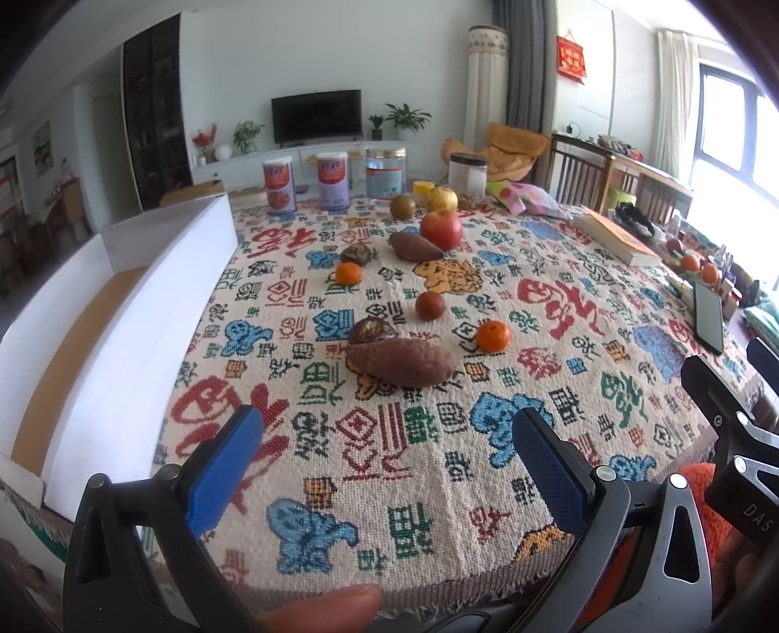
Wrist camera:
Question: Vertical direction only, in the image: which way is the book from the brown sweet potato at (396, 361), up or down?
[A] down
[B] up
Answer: B

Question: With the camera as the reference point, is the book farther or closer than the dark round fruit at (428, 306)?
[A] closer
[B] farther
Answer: B

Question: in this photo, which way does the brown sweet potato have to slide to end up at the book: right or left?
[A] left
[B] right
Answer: B

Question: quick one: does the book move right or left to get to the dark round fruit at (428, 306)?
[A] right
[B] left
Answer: B

